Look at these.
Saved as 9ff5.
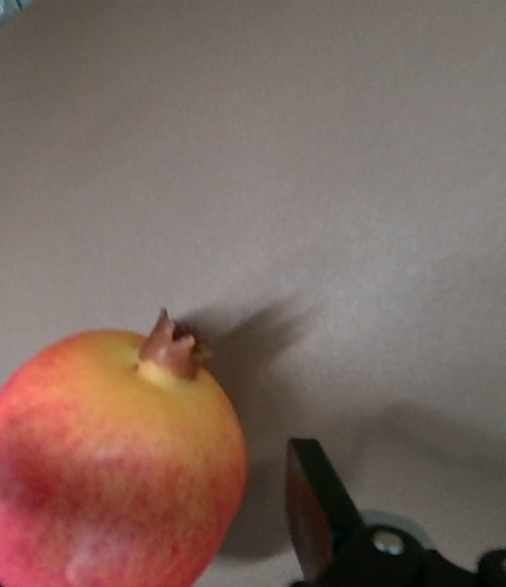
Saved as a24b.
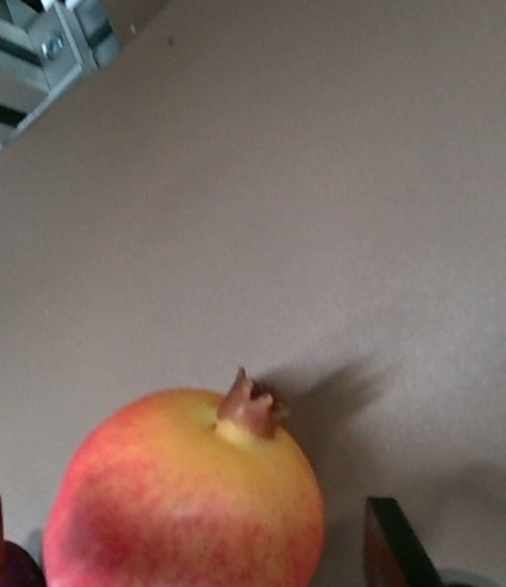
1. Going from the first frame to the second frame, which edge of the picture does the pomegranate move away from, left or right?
left
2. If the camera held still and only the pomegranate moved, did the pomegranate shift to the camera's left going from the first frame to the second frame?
no
